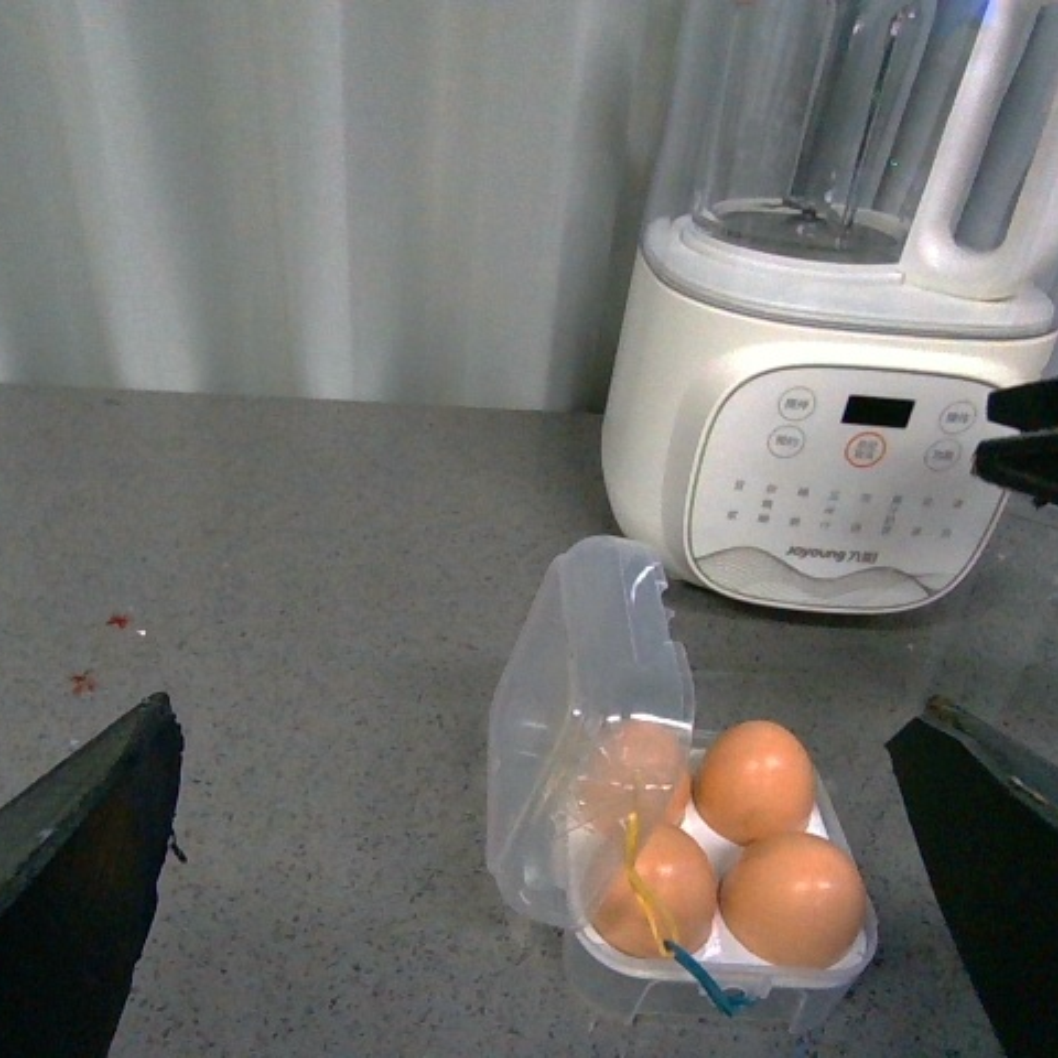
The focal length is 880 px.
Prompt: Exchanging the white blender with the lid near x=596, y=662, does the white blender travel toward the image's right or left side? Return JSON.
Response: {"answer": "left"}

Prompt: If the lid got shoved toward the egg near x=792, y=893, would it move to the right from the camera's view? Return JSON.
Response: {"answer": "yes"}

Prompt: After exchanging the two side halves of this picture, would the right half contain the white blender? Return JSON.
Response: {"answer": "no"}

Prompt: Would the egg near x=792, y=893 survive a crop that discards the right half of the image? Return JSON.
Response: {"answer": "no"}

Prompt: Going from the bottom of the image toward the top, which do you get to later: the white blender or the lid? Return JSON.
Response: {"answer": "the white blender"}

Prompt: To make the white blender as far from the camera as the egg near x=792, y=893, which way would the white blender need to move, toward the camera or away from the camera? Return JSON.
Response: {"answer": "toward the camera"}

